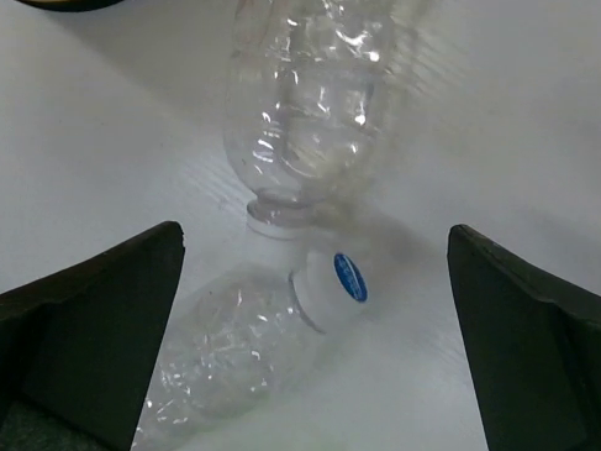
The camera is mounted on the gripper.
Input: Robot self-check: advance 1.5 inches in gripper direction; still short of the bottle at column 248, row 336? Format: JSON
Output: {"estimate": false}
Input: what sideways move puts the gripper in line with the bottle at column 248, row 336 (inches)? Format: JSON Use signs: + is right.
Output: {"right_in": -1.6}
